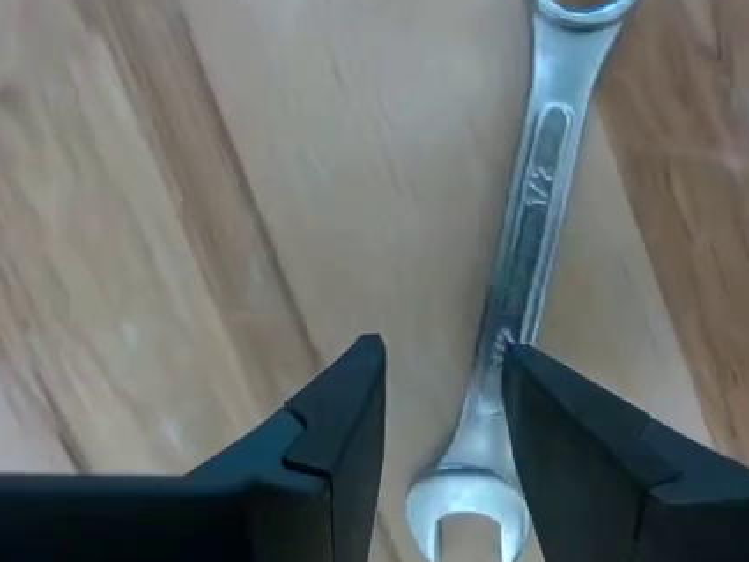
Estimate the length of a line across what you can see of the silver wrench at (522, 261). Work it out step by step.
True span ≈ 10.1 cm
Opposite edges: (468, 512), (578, 8)
Apparent span = √((578 - 468)² + (512 - 8)²) = 516 px
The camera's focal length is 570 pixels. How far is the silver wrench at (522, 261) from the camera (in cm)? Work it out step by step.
Depth = focal length · true span / apparent span = 570 · 10.1 / 516 = 11.2 cm
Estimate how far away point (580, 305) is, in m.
0.11
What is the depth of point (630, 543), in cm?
6.0
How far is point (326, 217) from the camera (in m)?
0.12
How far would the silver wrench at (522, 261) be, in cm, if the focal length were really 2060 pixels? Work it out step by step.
Depth = focal length · true span / apparent span = 2060 · 10.1 / 516 = 40.3 cm
